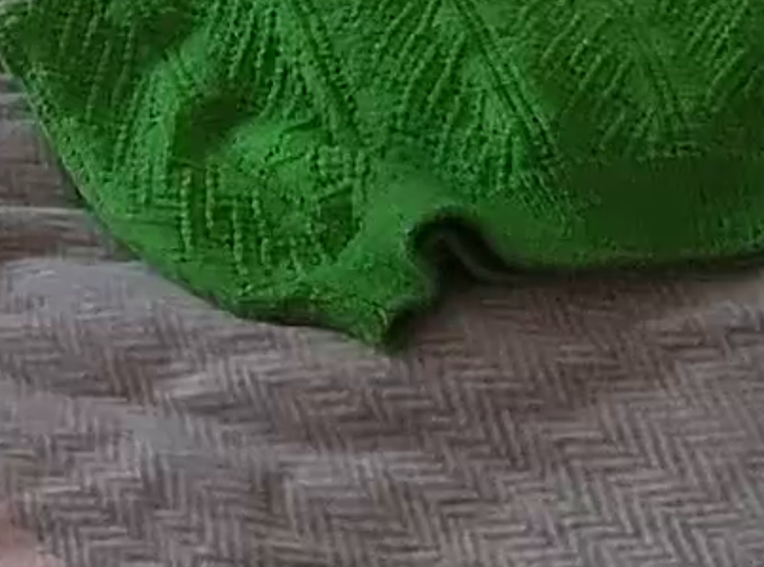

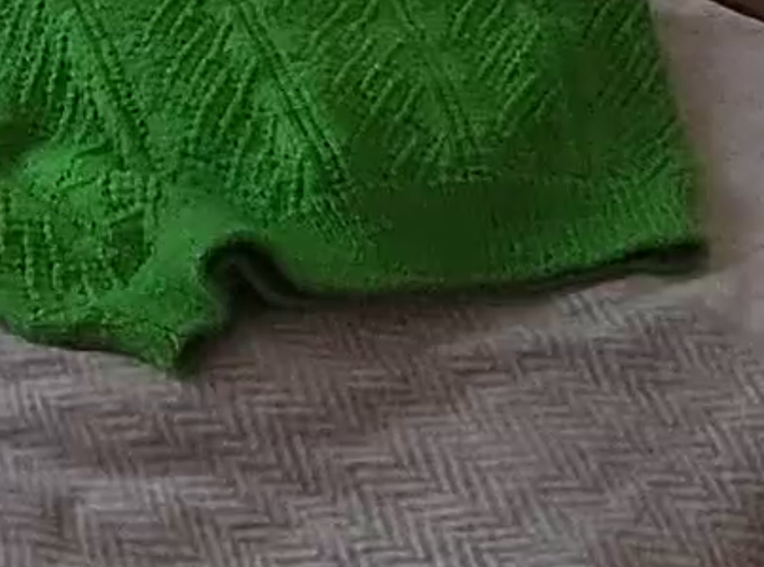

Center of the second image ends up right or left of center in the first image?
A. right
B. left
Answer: A
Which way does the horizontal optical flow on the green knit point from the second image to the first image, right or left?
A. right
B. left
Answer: A
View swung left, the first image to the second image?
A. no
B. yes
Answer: A
